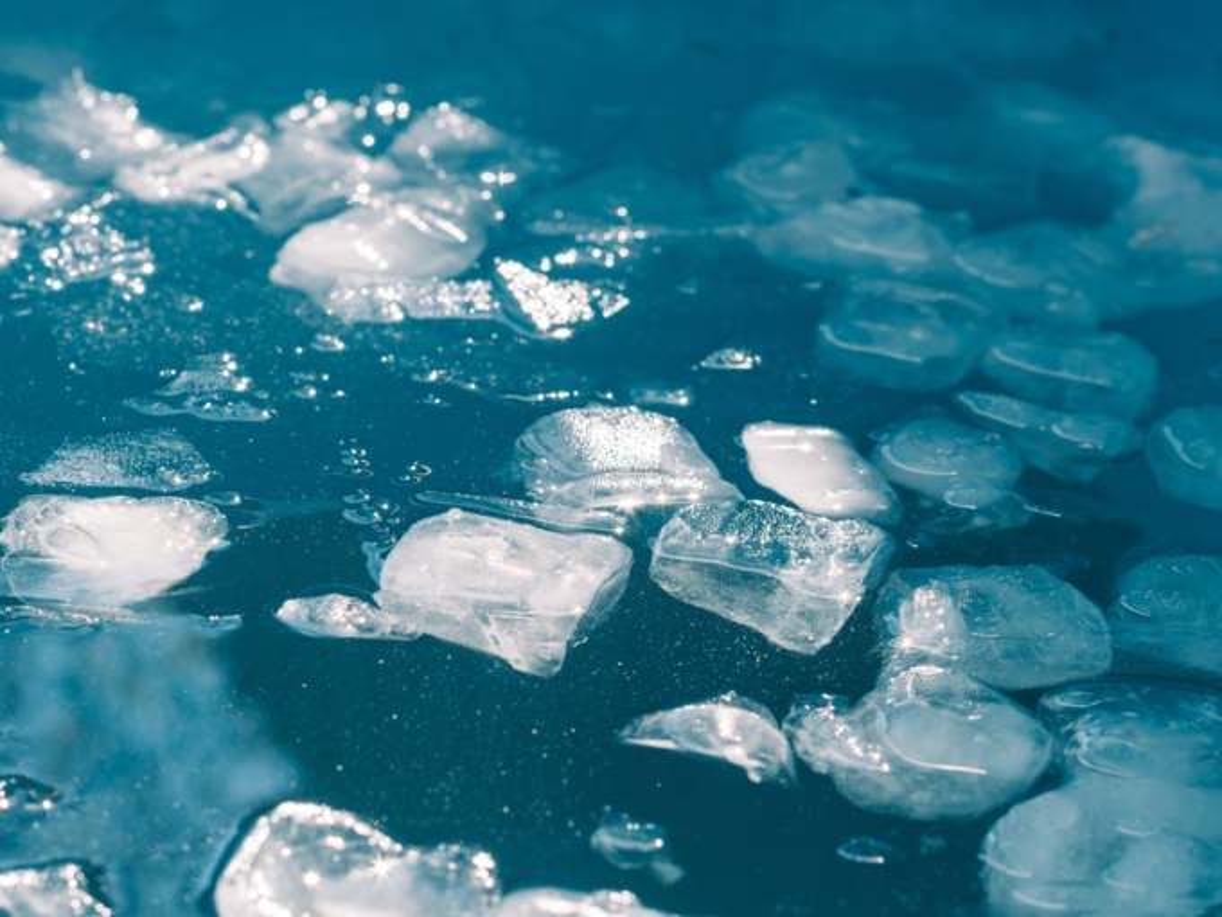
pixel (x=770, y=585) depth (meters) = 0.25
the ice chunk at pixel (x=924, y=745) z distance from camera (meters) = 0.23
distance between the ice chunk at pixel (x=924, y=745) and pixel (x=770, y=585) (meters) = 0.04
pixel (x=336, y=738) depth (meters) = 0.23
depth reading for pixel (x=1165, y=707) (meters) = 0.24
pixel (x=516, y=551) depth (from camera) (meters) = 0.26
